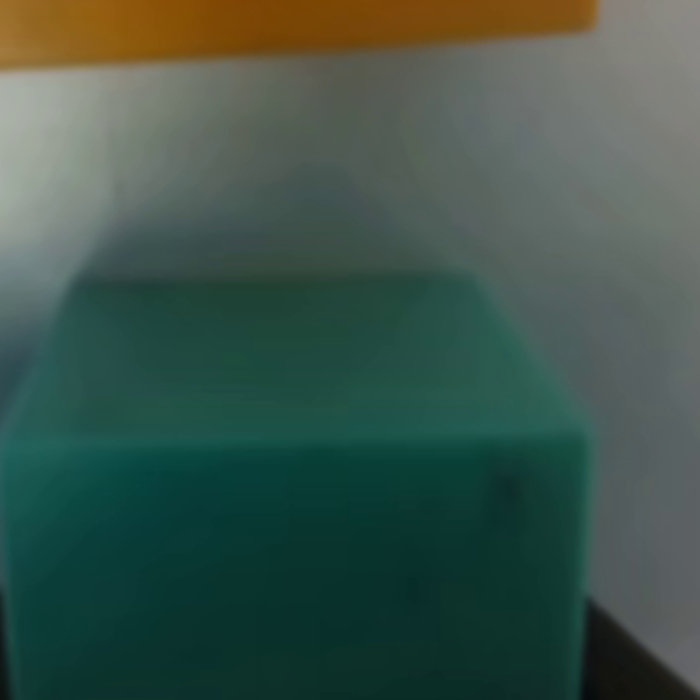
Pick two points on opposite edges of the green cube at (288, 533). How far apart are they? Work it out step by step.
Physical span ≈ 4.3 cm
Endpoints: (2, 533), (585, 533)
Span in pixels = 585 - 2 = 583 px
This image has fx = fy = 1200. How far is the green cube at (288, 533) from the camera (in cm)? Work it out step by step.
Depth = focal length · physical span / span in pixels = 1200 · 4.3 / 583 = 8.9 cm
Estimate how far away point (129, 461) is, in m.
0.087
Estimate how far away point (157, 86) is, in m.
0.111
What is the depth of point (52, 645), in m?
0.091
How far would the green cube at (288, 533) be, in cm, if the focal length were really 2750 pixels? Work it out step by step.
Depth = focal length · physical span / span in pixels = 2750 · 4.3 / 583 = 20.3 cm
